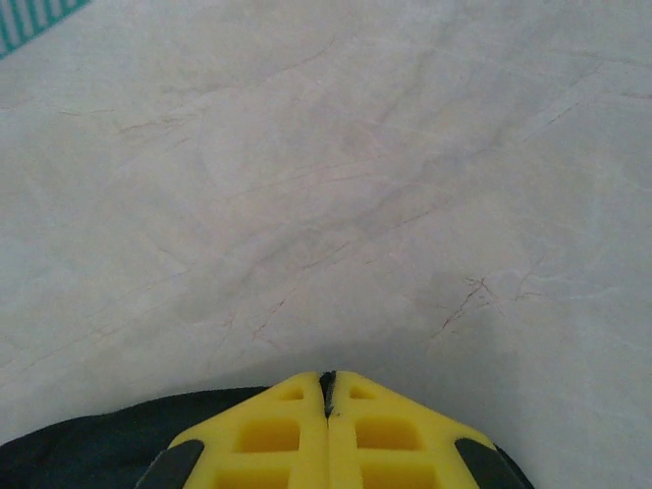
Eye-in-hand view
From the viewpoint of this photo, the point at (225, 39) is 20.4 centimetres away.
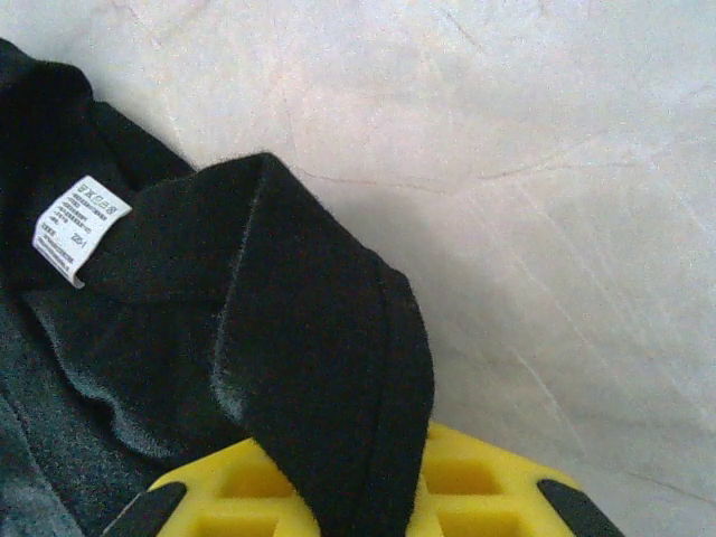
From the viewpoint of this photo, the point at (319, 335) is 6.5 centimetres away.
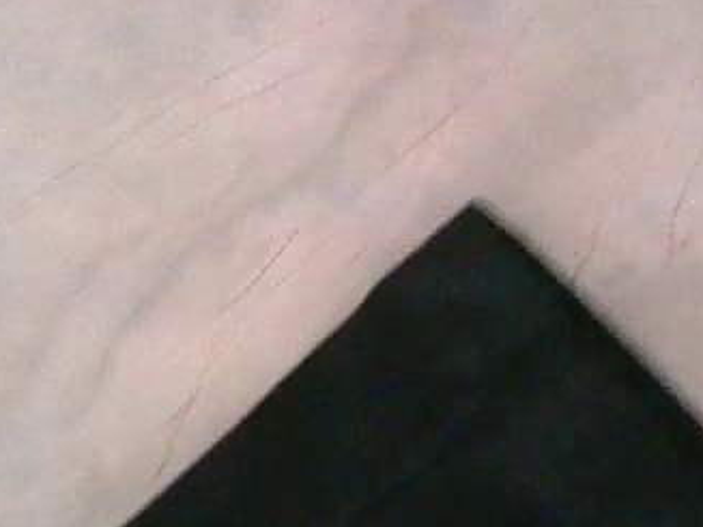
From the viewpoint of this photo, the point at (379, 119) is 15.9 centimetres away.
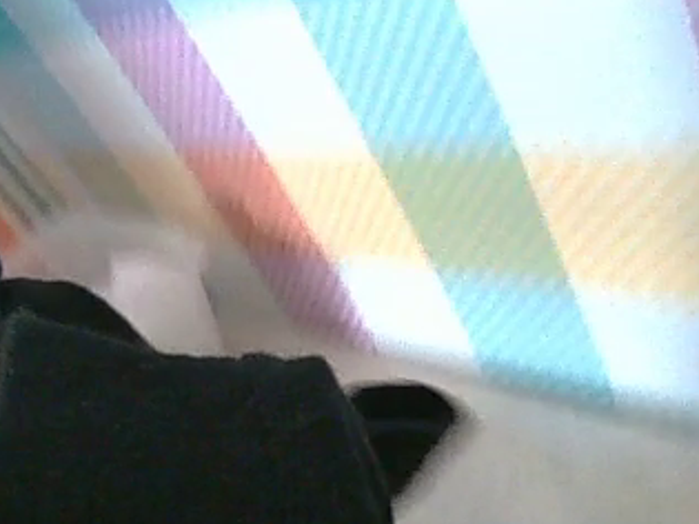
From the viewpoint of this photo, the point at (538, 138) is 37.6 centimetres away.
